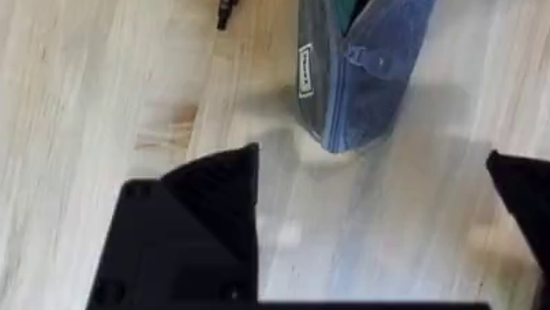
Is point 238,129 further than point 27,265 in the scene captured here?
No

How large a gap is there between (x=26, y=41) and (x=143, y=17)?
110 mm

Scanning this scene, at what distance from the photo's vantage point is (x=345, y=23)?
322 millimetres

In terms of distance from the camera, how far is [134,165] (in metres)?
0.418

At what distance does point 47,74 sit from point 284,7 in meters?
0.215

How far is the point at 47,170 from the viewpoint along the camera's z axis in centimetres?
43.0

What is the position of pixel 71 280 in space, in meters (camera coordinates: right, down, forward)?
(-0.176, 0.109, 0.432)

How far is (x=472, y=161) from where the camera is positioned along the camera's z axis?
1.261ft

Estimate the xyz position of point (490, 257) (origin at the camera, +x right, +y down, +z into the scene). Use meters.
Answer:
(0.163, 0.077, 0.385)

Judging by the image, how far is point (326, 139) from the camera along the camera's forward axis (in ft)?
1.135

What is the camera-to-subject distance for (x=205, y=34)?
1.335 feet

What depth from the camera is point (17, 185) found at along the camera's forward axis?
43.5 centimetres

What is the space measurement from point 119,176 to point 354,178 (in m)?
0.196

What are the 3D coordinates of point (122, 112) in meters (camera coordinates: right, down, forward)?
(-0.130, -0.036, 0.418)

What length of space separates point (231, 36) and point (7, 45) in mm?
203

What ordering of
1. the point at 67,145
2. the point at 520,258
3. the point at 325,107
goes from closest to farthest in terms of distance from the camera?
1. the point at 325,107
2. the point at 520,258
3. the point at 67,145

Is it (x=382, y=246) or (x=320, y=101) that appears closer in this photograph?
(x=320, y=101)

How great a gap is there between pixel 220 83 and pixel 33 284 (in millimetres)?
243

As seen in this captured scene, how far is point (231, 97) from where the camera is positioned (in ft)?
1.331

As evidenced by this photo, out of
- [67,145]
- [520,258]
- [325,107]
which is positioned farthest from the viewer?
[67,145]

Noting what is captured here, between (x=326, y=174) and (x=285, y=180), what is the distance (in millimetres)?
33

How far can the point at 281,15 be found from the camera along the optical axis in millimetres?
399
